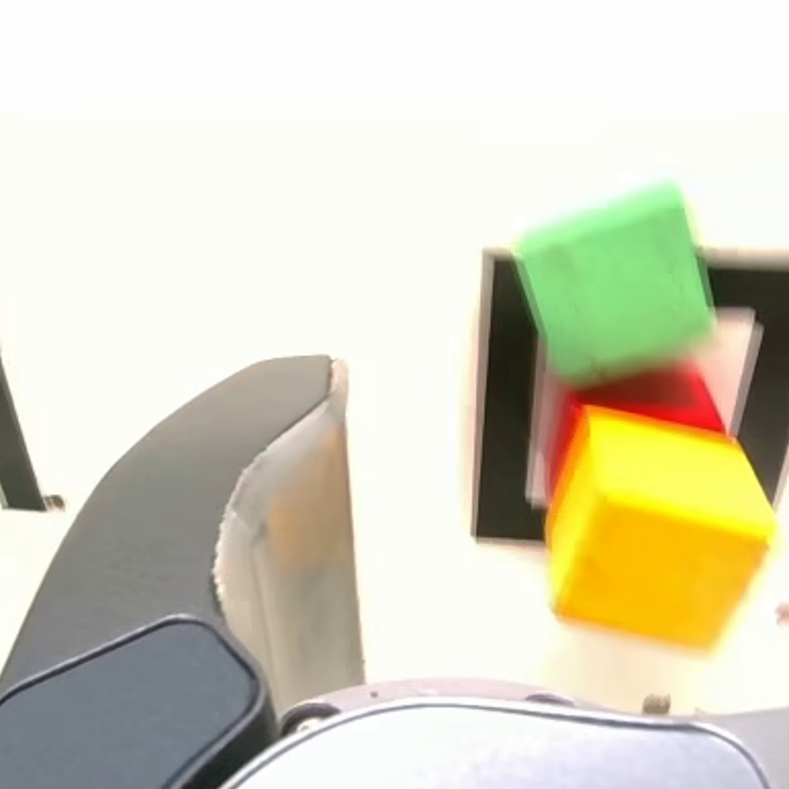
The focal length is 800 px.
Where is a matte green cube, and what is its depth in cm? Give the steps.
Pixel: (616, 289)
Opposite edges: (535, 314), (698, 262)
Span in pixels = sqrt((698 - 535)^2 + (314 - 262)^2) = 171 px
True span ≈ 4.1 cm
Depth = focal length * true span / span in pixels = 800 * 4.1 / 171 = 19.2 cm
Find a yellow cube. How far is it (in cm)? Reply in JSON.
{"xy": [661, 524], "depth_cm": 18.1}
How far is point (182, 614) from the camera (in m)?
0.074
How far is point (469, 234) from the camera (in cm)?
23.5
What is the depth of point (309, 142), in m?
0.231
